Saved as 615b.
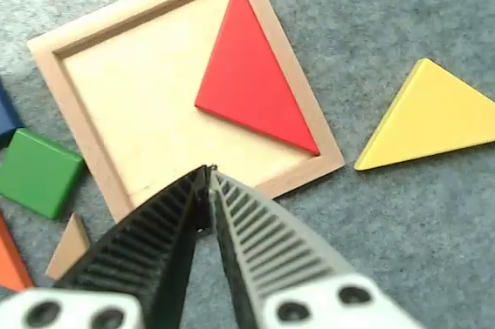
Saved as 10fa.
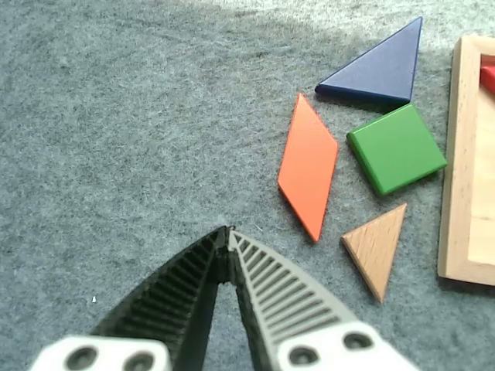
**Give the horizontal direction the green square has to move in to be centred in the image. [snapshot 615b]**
right

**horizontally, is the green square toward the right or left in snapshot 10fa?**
right

